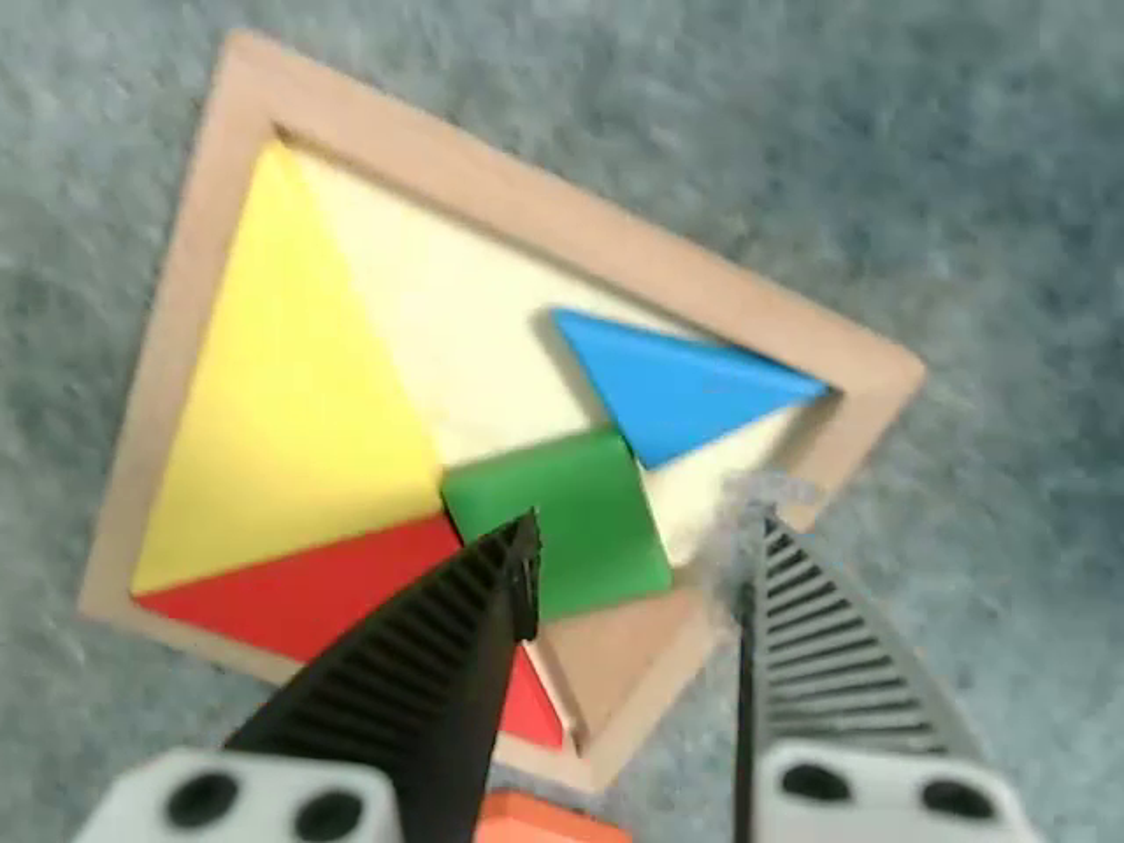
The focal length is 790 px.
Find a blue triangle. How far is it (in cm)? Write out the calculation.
Location: (677, 394)
Edge pixels: (663, 462), (690, 341)
Span in the image = sqrt((690 - 663)^2 + (462 - 341)^2) = 124 px
Physical span: about 2.3 cm
Depth = focal length * physical span / span in the image = 790 * 2.3 / 124 = 14.7 cm
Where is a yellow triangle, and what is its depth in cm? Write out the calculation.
Location: (302, 448)
Edge pixels: (197, 365), (427, 435)
Span in the image = sqrt((427 - 197)^2 + (435 - 365)^2) = 240 px
Physical span: about 4.1 cm
Depth = focal length * physical span / span in the image = 790 * 4.1 / 240 = 13.5 cm
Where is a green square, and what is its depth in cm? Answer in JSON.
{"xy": [603, 552], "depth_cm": 15.1}
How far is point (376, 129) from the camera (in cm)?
11.8
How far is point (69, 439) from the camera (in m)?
0.155
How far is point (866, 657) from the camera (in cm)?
8.9
